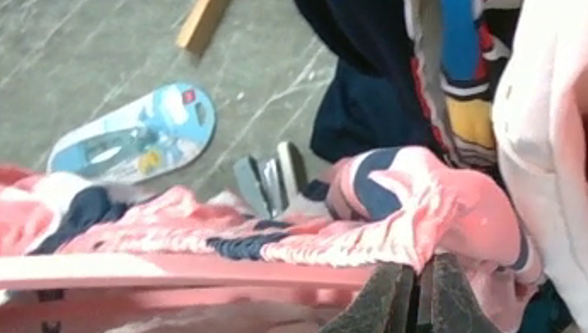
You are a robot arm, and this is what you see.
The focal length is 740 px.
The surface at (225, 274) lies at roughly 197 millimetres from the camera.
The surface at (558, 77) lies at roughly 182 millimetres from the camera.
The surface at (5, 144) lies at roughly 771 millimetres from the camera.
The surface at (307, 280) lies at roughly 186 millimetres from the camera.
The surface at (457, 157) lies at roughly 261 millimetres from the camera.
The surface at (408, 270) lies at roughly 131 millimetres from the camera.
In the real scene, the surface at (225, 274) and the surface at (5, 287) are separated by 76 millimetres, point to point.
The surface at (5, 287) sits 235 millimetres from the camera.
